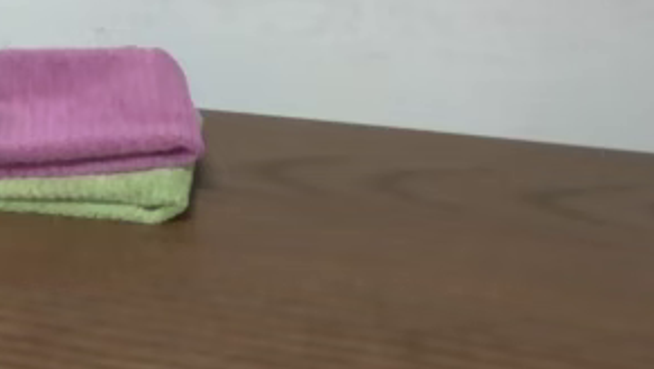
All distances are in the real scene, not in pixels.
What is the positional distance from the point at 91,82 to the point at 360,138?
22.5 cm

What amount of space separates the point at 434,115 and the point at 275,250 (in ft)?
0.88

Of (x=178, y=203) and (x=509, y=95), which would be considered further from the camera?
(x=509, y=95)

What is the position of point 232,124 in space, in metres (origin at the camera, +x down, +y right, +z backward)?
(-0.048, -0.078, -0.601)

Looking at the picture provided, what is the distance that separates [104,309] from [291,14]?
34.0cm

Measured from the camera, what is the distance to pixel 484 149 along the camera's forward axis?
2.009 ft

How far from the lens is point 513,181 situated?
22.34 inches

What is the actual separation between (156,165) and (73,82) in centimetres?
8.3

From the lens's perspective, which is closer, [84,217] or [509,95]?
[84,217]

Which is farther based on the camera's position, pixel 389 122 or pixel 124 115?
pixel 389 122

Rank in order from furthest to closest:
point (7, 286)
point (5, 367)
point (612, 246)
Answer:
point (612, 246) → point (7, 286) → point (5, 367)

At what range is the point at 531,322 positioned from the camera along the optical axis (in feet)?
1.35

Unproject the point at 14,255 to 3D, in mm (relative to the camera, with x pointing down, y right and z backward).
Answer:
(41, -181, -406)

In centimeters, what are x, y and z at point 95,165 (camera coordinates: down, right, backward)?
(-1.2, -14.5, -44.8)

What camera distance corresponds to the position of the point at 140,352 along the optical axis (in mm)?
349

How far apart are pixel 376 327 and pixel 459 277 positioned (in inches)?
3.01

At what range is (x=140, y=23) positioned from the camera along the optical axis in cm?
63.3

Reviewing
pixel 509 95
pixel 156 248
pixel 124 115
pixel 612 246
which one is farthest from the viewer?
pixel 509 95

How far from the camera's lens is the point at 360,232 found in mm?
475

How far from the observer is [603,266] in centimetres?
47.4

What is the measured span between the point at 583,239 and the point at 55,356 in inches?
13.53

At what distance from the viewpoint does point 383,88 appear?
0.66 metres

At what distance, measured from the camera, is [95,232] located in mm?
437
